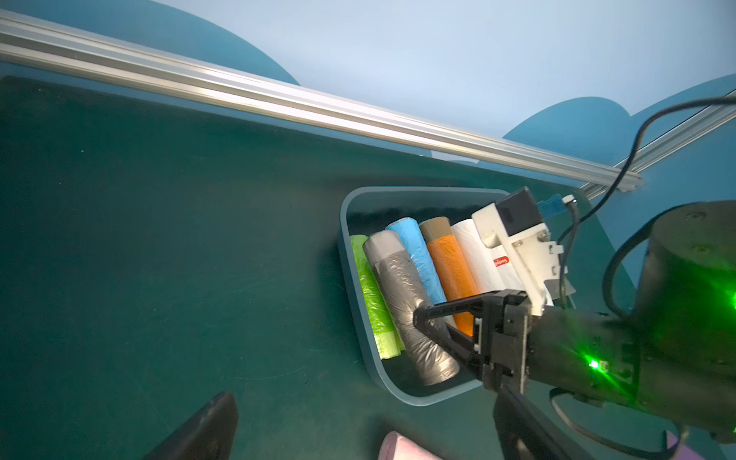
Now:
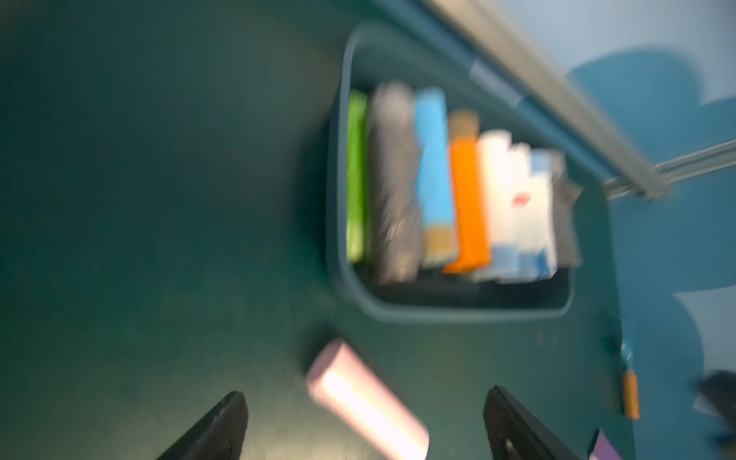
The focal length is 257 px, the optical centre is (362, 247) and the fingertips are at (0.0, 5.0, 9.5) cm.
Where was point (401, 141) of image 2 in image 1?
[398, 265]
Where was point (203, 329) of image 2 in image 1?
[290, 453]
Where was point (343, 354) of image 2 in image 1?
[401, 445]
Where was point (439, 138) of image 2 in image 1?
[420, 247]
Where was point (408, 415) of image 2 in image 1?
out of view
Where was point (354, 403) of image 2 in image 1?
out of view
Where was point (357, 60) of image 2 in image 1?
[348, 209]
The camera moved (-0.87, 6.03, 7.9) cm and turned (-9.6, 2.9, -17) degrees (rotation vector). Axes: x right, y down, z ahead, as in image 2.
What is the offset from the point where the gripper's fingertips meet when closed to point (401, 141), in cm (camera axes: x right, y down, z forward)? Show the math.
In image 1: (398, 265)
Lens distortion: small, but non-square pixels can throw off triangulation
Depth by eye ≈ 21.9 cm
Right of the camera ≈ 3.3 cm
Down from the camera ≈ -8.5 cm
Offset = (right, down, depth) - fingertips = (3.3, -8.5, 21.9) - (0.0, 5.0, 9.5) = (3.3, -13.5, 12.4) cm
Between the fingers? no
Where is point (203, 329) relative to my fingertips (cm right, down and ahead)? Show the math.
In image 1: (290, 453)
Lens distortion: small, but non-square pixels can throw off triangulation
Depth by eye ≈ 20.0 cm
Right of the camera ≈ -12.4 cm
Down from the camera ≈ 5.9 cm
Offset = (right, down, depth) - fingertips = (-12.4, 5.9, 20.0) - (0.0, 5.0, 9.5) = (-12.4, 0.9, 10.5) cm
Between the fingers? no
